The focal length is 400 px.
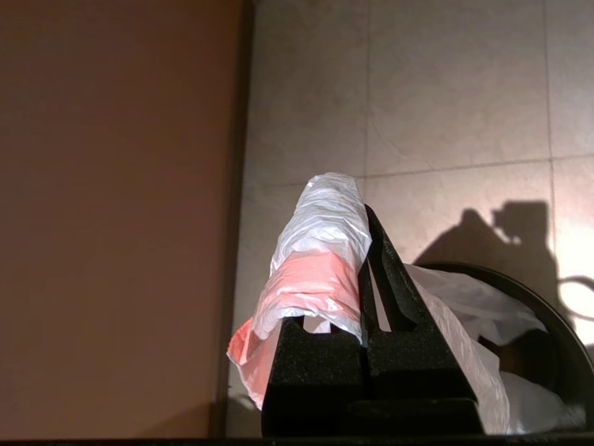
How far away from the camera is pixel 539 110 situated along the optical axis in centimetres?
57.1

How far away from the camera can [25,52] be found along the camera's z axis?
1.756ft

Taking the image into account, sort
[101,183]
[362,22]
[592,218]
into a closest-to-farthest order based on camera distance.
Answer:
[592,218] → [101,183] → [362,22]

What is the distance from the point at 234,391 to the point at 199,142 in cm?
51.5

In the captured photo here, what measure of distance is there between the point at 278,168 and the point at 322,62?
0.754 feet

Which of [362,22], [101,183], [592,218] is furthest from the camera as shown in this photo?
[362,22]

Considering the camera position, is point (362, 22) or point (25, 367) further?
point (362, 22)

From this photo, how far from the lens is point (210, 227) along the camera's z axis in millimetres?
807

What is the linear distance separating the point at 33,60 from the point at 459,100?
0.632m

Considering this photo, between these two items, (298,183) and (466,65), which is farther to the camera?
(298,183)

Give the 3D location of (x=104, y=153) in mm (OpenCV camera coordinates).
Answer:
(-300, -109, 626)

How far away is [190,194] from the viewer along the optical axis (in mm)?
768

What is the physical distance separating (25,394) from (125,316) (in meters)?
0.166

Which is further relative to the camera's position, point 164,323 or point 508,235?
point 164,323

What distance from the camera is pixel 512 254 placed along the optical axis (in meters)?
0.567

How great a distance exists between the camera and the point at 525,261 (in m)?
0.556

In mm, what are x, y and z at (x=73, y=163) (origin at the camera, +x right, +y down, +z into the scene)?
(-327, -87, 588)

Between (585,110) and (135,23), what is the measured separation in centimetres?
71.0

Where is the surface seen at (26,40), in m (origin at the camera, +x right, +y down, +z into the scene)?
(-0.362, -0.244, 0.535)

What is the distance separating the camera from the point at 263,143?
860 millimetres

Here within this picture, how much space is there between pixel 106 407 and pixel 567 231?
29.22 inches

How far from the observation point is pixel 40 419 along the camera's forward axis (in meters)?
0.554

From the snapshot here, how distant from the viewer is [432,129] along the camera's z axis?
658mm
